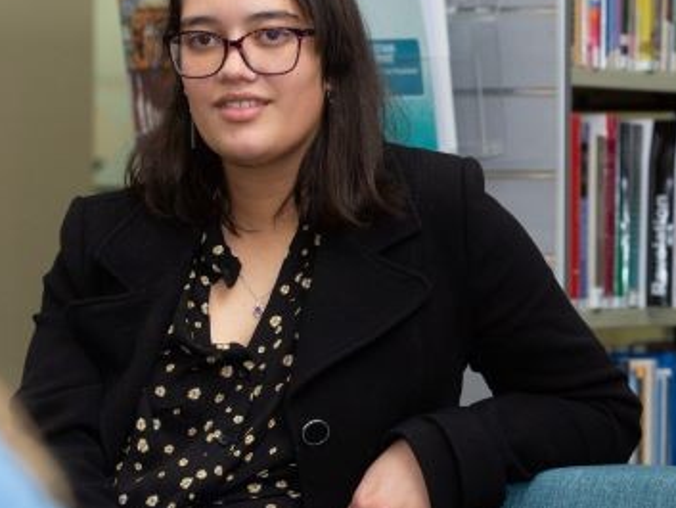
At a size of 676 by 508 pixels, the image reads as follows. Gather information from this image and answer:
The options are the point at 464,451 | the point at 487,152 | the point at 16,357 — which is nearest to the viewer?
the point at 464,451

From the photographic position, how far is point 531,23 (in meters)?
3.74

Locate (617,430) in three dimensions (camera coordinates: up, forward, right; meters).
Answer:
(-0.22, 2.76, 0.35)

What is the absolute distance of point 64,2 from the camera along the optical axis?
248 inches

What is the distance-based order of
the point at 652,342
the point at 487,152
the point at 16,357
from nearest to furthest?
the point at 487,152 < the point at 652,342 < the point at 16,357

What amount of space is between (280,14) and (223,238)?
292mm

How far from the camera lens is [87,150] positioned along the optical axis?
20.8 ft

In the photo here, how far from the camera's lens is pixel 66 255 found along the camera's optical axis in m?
2.81

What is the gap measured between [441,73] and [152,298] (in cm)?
103

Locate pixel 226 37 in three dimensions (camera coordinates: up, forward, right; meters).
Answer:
(0.27, 2.68, -0.14)

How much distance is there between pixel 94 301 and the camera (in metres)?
2.72

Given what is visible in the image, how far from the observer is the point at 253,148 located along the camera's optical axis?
2.65m

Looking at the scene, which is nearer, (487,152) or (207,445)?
(207,445)

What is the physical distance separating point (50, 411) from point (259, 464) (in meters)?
0.28

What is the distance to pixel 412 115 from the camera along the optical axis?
3.59 metres

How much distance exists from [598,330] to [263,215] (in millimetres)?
1668

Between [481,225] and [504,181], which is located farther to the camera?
[504,181]

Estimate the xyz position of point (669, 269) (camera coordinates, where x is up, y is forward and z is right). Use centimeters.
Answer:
(-3, 418, 64)

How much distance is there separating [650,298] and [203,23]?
1.68m

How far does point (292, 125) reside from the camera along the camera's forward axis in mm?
2681

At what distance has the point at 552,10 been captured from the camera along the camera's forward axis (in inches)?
147

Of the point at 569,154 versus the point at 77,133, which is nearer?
the point at 569,154

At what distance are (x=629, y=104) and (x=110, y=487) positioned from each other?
226 centimetres
